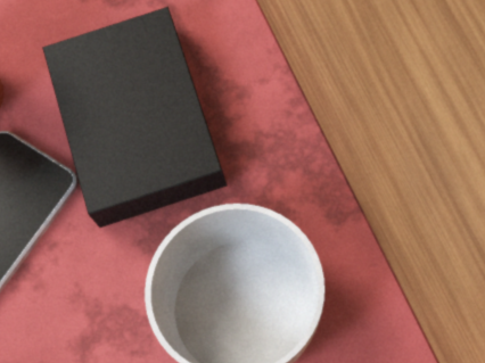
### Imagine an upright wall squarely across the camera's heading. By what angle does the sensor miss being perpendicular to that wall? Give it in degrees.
21

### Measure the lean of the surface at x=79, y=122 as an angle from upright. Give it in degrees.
90

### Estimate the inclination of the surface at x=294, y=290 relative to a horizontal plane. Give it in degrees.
0

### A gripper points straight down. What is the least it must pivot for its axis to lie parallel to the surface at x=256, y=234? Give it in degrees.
7

